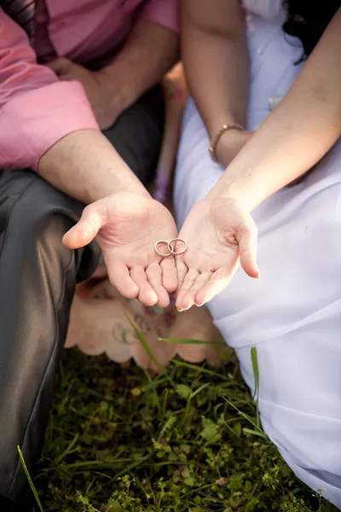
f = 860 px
Operator: What's the range from the camera to the gold bracelet? Round it. Answer in a sentence.
Robot: The depth is 1.3 meters.
Operator: How far is it from the surface at (193,55) over to the surface at (314,130)? Round it. Tell me briefly.
Robot: Just about 0.3 meters.
Operator: Please identify which of the surface at (314,130) and the surface at (170,143) is nearest the camera. Answer in a sentence.
Robot: The surface at (314,130) is closest.
Operator: The surface at (193,55) — depth? Round it. Answer in a sentence.
Robot: The surface at (193,55) sits about 1.4 meters away.
Operator: How far from the camera would you say the surface at (37,243) is? Round it. Tell me briefly.
Robot: Estimated at 1.1 meters.
Operator: Please give distance of the surface at (170,143) from the surface at (37,243). Round it. Tell me briefly.
Robot: Best guess: 0.5 meters.
